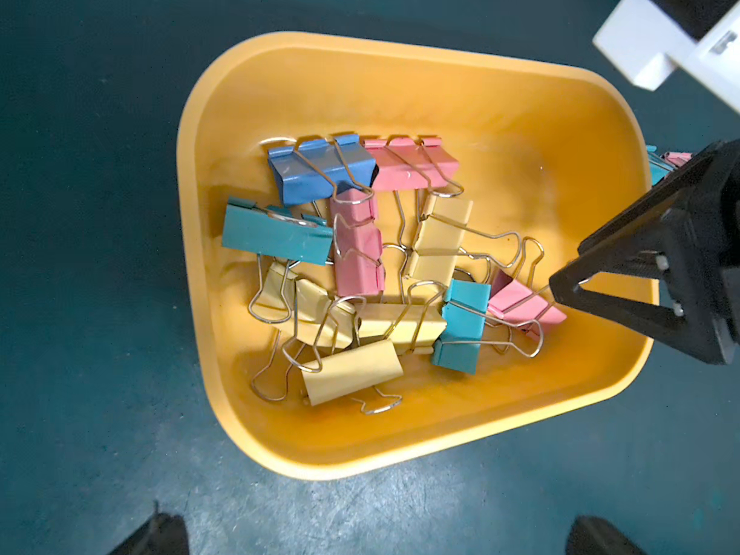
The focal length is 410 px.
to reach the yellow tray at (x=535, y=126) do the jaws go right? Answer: Yes
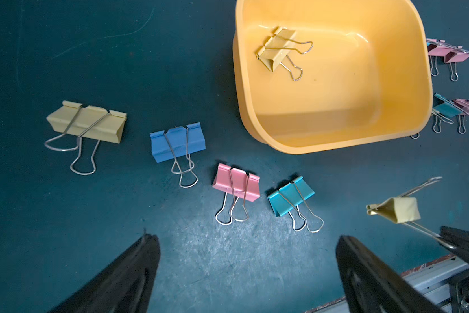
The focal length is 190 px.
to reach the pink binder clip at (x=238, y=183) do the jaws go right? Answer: No
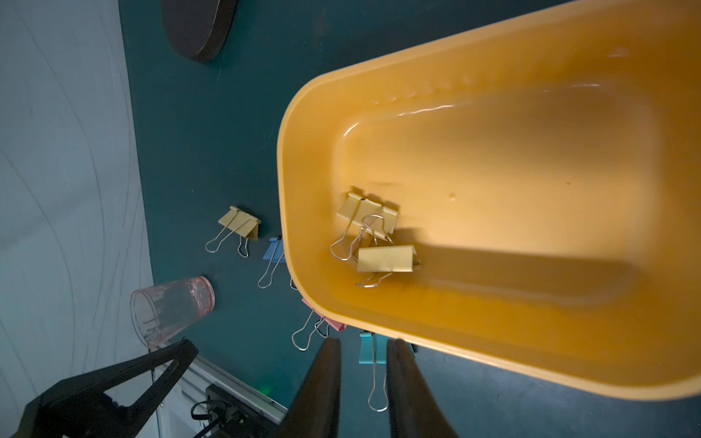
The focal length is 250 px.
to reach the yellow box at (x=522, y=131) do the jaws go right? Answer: Yes
